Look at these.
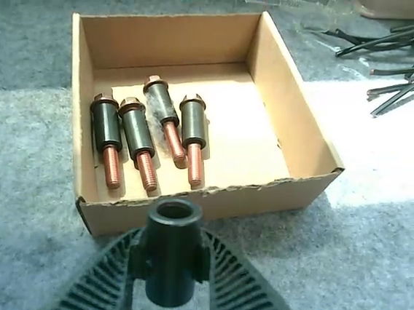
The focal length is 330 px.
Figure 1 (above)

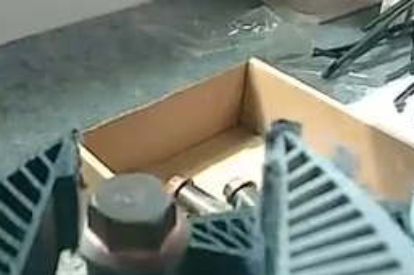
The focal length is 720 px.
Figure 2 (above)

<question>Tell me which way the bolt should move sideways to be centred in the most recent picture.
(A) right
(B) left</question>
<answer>A</answer>
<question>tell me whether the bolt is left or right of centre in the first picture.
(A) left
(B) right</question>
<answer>A</answer>
